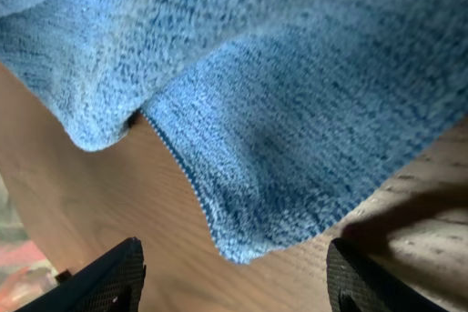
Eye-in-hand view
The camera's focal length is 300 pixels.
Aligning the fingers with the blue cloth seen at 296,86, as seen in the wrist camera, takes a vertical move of 2.1 inches up.
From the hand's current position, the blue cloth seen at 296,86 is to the right.
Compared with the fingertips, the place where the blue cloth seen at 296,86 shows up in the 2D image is higher.
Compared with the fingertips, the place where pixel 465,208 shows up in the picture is higher.
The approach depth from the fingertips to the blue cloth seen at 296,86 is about 0.6 inches.
